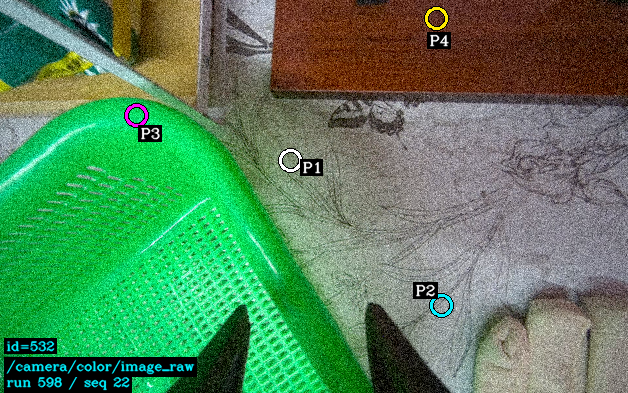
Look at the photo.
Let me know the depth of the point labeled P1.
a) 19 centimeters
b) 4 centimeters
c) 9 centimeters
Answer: a)
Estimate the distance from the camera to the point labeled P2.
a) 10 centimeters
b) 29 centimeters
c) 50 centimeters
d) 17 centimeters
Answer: d)
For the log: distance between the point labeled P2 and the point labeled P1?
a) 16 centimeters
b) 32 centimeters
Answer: a)
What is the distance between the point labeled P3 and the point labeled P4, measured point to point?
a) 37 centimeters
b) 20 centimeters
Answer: b)
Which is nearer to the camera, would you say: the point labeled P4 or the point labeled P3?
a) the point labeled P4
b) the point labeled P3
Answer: b)
